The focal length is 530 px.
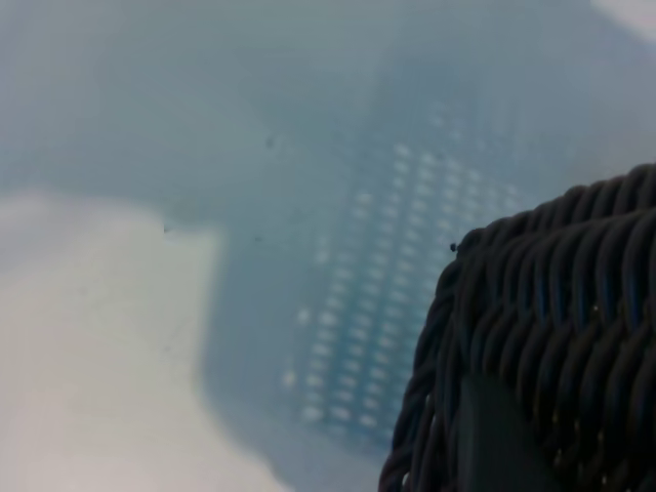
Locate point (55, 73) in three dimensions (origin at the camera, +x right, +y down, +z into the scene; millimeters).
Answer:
(-101, -58, 193)

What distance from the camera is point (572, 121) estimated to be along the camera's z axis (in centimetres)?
26.4

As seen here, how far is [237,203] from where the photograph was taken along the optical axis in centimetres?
21.8

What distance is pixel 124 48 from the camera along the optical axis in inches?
7.83

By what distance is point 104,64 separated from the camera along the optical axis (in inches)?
7.75

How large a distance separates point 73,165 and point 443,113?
15.5 centimetres

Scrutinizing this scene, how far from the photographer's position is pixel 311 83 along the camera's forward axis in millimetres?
219

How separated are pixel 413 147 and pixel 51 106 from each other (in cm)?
14.5

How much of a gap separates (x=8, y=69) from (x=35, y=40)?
0.01m

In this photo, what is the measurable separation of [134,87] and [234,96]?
0.121 ft

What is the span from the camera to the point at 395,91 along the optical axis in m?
0.23

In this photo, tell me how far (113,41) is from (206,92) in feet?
0.12

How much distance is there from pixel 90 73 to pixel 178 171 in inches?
1.83

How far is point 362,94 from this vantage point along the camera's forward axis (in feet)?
0.74

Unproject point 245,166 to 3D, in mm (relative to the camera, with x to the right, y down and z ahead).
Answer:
(-36, -27, 217)

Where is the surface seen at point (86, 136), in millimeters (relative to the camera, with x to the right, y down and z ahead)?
(-93, -36, 199)

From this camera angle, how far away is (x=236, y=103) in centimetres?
21.2

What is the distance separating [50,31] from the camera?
192 millimetres
